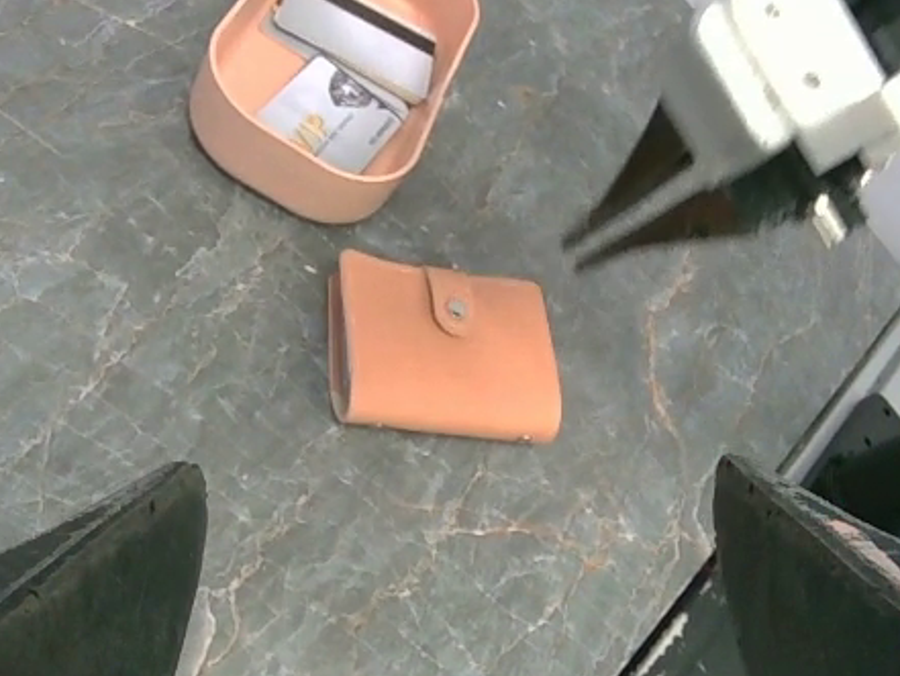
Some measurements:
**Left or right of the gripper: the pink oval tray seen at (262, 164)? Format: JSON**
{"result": "left"}

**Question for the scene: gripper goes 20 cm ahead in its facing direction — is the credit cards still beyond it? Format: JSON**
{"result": true}

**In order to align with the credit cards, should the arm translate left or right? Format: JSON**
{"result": "left"}

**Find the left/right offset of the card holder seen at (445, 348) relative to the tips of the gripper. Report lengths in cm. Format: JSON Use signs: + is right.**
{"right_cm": -0.6}

